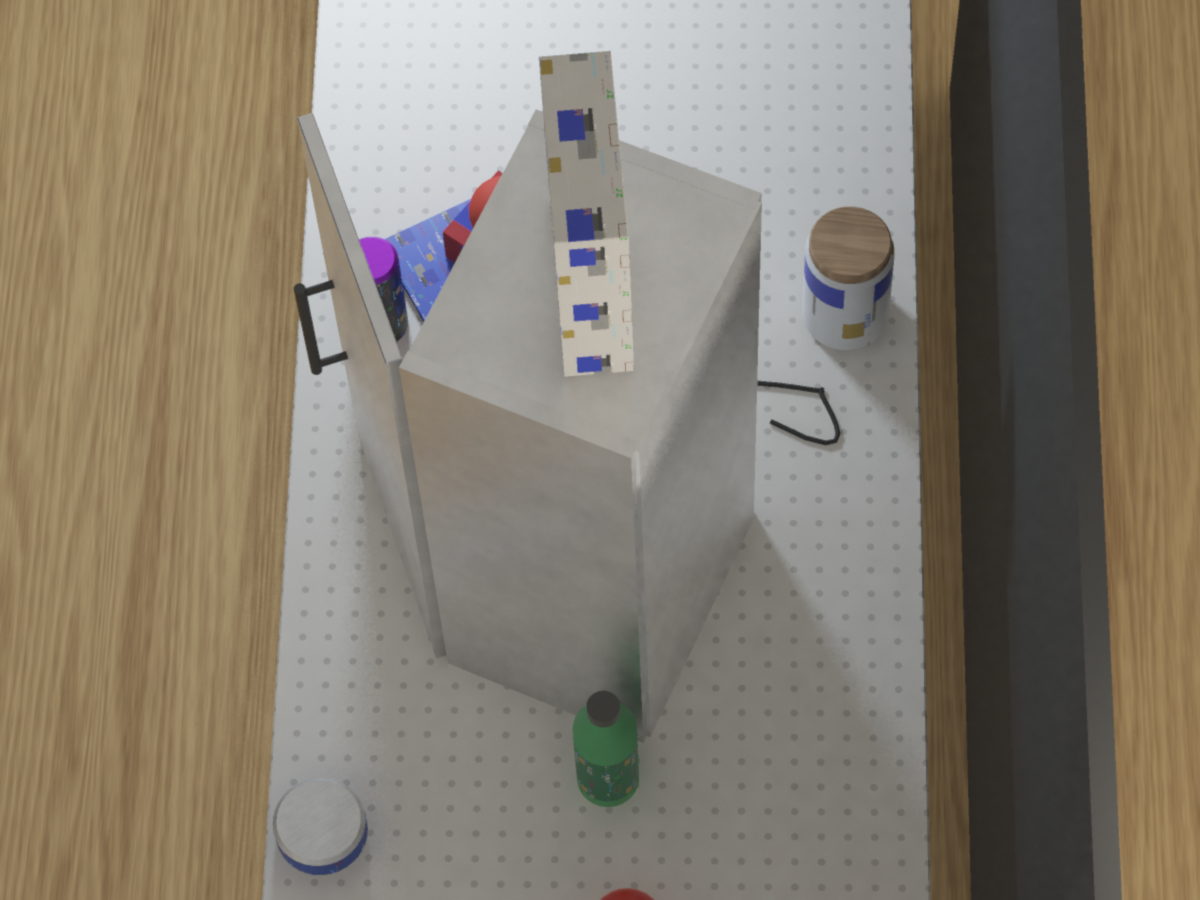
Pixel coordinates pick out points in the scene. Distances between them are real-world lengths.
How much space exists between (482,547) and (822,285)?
507 millimetres

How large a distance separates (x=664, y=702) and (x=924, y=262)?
1.113 meters

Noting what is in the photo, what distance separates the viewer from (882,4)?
12.276 feet

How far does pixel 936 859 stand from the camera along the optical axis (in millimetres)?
4024

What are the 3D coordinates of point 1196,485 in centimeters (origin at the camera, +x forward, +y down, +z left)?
(421.6, 4.1, -68.9)

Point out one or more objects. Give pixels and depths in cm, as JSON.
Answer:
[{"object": "jar", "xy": [847, 278], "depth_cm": 343.8}, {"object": "box", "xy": [587, 212], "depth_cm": 270.1}]

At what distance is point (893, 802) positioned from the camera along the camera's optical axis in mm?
3359

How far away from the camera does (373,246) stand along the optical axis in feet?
11.412

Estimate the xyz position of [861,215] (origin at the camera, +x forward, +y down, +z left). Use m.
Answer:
(3.465, -0.223, -0.248)

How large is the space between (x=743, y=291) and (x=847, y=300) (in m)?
0.470

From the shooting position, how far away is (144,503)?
13.918 feet

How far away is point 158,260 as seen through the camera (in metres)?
4.385

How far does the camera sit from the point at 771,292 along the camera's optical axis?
141.63 inches

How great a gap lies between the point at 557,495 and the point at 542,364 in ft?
0.448

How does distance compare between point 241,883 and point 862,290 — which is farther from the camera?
point 241,883

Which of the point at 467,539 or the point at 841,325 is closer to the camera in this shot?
the point at 467,539

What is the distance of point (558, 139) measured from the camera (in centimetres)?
272.9

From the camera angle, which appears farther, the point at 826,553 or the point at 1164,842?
the point at 1164,842
